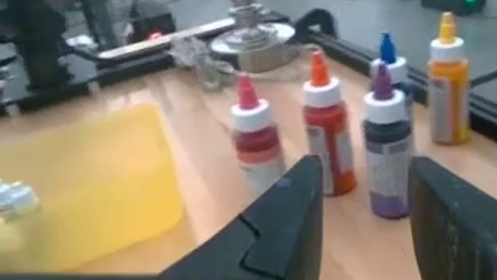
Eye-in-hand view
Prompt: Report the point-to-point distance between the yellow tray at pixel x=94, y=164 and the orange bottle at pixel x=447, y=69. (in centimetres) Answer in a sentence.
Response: The distance from the yellow tray at pixel x=94, y=164 to the orange bottle at pixel x=447, y=69 is 34.0 cm.

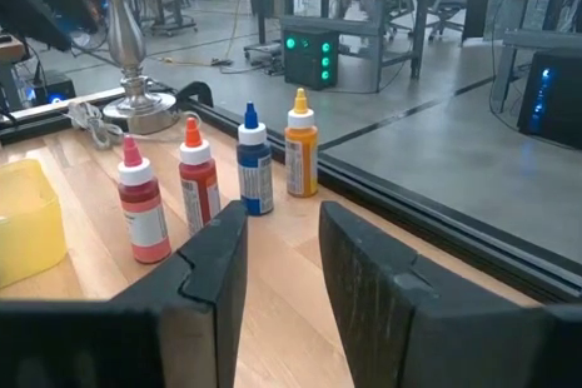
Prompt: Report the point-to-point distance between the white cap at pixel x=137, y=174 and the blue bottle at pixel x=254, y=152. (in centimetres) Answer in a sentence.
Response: The distance from the white cap at pixel x=137, y=174 to the blue bottle at pixel x=254, y=152 is 12.0 cm.

